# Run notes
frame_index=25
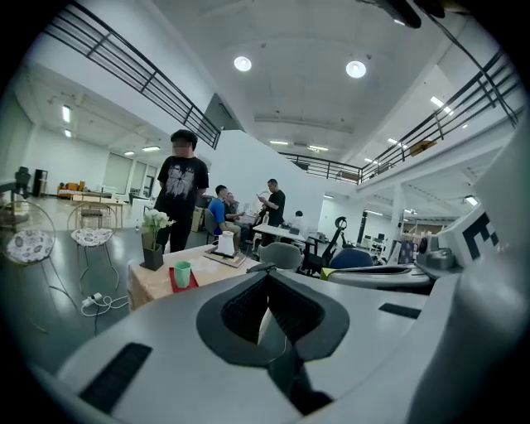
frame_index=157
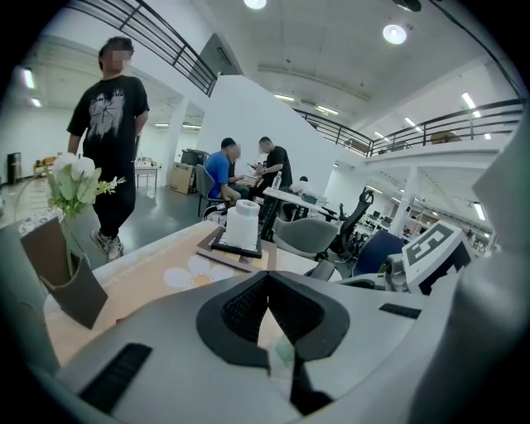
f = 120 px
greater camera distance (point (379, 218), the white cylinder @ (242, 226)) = point (379, 218)
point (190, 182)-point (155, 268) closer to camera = point (155, 268)
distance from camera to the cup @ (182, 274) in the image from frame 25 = 1.2 feet
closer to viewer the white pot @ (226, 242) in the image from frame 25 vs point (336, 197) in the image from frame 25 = the white pot @ (226, 242) in the image from frame 25
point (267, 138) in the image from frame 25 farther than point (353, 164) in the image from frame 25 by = 3.3 feet
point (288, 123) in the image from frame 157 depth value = 8.6 feet
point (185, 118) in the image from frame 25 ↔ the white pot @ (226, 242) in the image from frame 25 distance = 12.4 feet
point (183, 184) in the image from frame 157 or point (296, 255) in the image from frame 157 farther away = point (183, 184) in the image from frame 157
